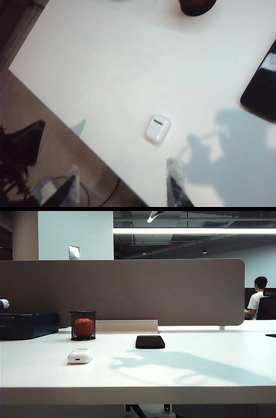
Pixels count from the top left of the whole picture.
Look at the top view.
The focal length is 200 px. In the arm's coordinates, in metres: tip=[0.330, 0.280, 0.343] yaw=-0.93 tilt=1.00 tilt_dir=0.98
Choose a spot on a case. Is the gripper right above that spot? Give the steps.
Case: at (157, 128)
Where the gripper would land: (215, 181)
Error right in the picture ≈ -0.097 m
Error up in the picture ≈ 0.097 m
Picture right, in the arm's axes = (cos(yaw), sin(yaw)) = (cos(-0.93), sin(-0.93)) = (0.598, -0.802)
Picture up, in the arm's axes = (-sin(yaw), cos(yaw)) = (0.802, 0.598)
Move = error right × picture right + error up × picture up = -0.097 × (0.598, -0.802) + 0.097 × (0.802, 0.598) = (0.020, 0.136) m
New position = tip + move = (0.330, 0.280) + (0.020, 0.136) = (0.350, 0.416) m
Distance to move = √(0.020² + 0.136²) = 0.137 m
Lined up (within 0.02 m)? 0.137 ≥ 0.02, so no
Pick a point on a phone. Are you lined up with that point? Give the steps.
Phone: at (262, 92)
Where the gripper would land: (215, 181)
Error right in the picture ≈ 0.096 m
Error up in the picture ≈ 0.145 m
Picture right, in the arm's axes = (cos(yaw), sin(yaw)) = (cos(-0.93), sin(-0.93)) = (0.598, -0.802)
Picture up, in the arm's axes = (-sin(yaw), cos(yaw)) = (0.802, 0.598)
Move = error right × picture right + error up × picture up = 0.096 × (0.598, -0.802) + 0.145 × (0.802, 0.598) = (0.174, 0.010) m
New position = tip + move = (0.330, 0.280) + (0.174, 0.010) = (0.504, 0.290) m
Distance to move = √(0.174² + 0.010²) = 0.174 m
Lined up (within 0.02 m)? 0.174 ≥ 0.02, so no
